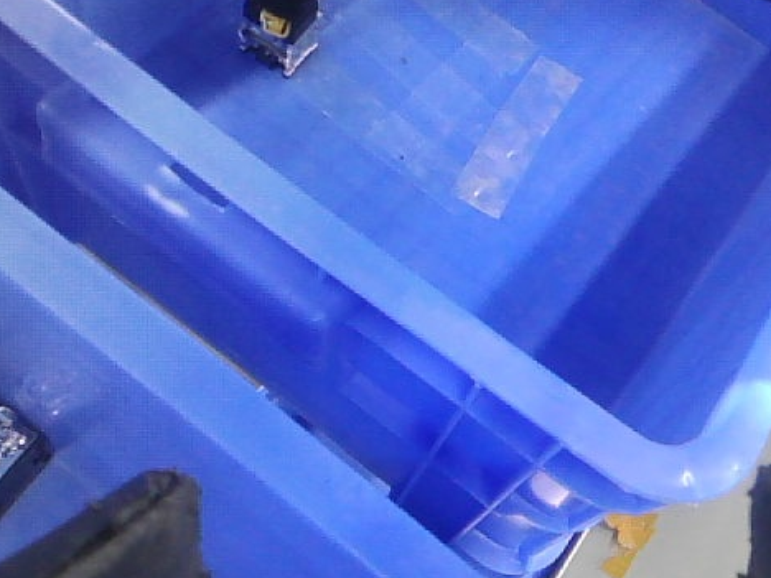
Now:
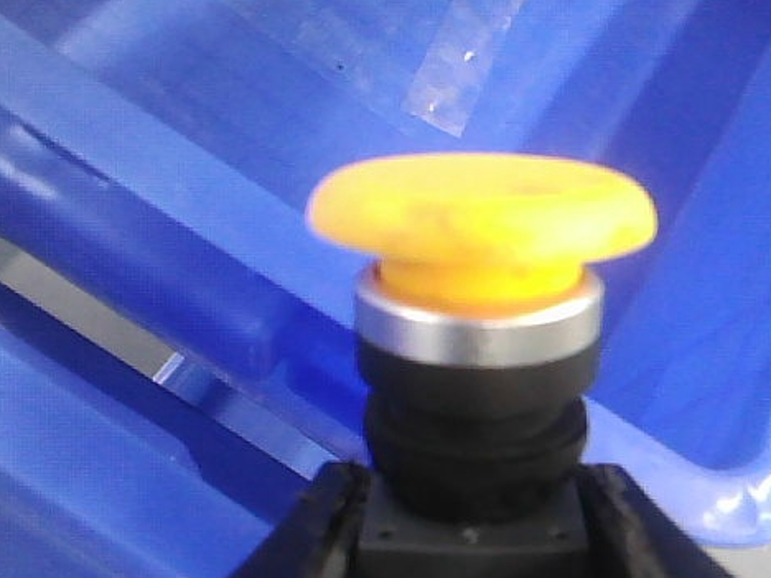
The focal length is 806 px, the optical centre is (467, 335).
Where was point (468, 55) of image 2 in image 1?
[510, 153]
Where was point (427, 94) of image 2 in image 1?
[473, 183]
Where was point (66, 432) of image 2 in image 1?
[186, 365]
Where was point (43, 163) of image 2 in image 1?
[182, 194]
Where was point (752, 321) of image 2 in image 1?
[716, 355]
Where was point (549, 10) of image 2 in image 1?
[582, 121]
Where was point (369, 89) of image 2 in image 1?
[425, 176]
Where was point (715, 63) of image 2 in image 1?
[728, 171]
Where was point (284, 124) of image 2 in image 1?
[352, 199]
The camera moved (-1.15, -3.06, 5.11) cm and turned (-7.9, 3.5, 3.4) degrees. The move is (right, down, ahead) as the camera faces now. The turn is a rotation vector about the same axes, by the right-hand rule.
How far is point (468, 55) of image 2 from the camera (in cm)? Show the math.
In image 1: (510, 153)
Lens distortion: small
Corrected for the turn = (510, 153) rotated by (7.9, -3.5, -3.4) degrees = (447, 31)
Shift in y = 31 - 55 = -24 px
Pixels from centre = 31 - 335 = -304 px
Depth = (focal length × move down - pixels from centre × move ahead) / shift = (806 × (-3.06) - (-304) × 5.11) / (-24) = (-2466.36 - (-1553.44)) / (-24) = -912.92 / (-24) = 38.0 cm
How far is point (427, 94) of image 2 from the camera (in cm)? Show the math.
In image 1: (473, 183)
Lens distortion: small
Corrected for the turn = (473, 183) rotated by (7.9, -3.5, -3.4) degrees = (410, 65)
Shift in y = 65 - 94 = -29 px
Pixels from centre = 65 - 335 = -270 px
Depth = (focal length × move down - pixels from centre × move ahead) / shift = (806 × (-3.06) - (-270) × 5.11) / (-29) = (-2466.36 - (-1379.7)) / (-29) = -1086.66 / (-29) = 37.5 cm
